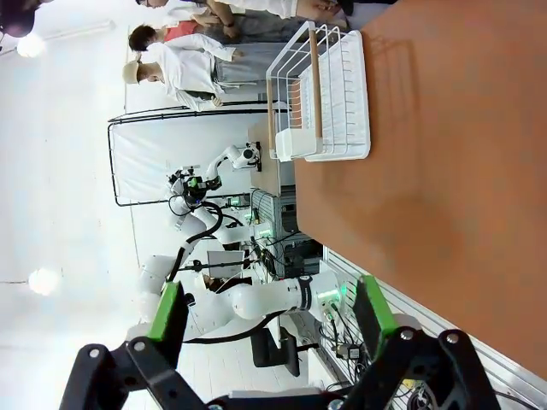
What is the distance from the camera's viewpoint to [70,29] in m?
3.278

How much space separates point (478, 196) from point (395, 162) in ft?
0.790

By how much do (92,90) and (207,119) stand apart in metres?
1.741

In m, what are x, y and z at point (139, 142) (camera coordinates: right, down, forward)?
(-1.709, -0.870, 3.651)

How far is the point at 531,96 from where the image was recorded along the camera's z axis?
274 mm

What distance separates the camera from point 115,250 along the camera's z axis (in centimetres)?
390.6

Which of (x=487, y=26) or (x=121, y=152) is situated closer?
(x=487, y=26)

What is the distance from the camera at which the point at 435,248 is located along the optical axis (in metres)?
0.498

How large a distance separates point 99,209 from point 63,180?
0.691m

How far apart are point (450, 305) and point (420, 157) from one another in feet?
0.888

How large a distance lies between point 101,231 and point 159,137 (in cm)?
152.8

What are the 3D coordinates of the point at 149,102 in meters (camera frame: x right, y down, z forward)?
(-1.710, -1.473, 3.860)

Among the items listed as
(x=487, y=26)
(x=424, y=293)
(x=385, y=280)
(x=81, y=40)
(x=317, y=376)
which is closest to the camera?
(x=487, y=26)

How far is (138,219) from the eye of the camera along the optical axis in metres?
3.935

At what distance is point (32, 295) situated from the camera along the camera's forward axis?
360.0cm

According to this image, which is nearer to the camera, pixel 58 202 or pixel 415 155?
pixel 415 155

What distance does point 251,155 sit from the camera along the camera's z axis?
2.664m

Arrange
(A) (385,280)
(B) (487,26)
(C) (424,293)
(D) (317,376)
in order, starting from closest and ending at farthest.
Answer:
1. (B) (487,26)
2. (C) (424,293)
3. (A) (385,280)
4. (D) (317,376)

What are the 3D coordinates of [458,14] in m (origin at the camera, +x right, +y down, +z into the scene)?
(0.295, -0.313, 0.364)

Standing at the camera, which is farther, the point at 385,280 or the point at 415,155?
the point at 385,280

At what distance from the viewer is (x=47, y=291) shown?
365.9 centimetres

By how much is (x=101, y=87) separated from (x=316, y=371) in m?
4.258

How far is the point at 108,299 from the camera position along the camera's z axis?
392.6 cm
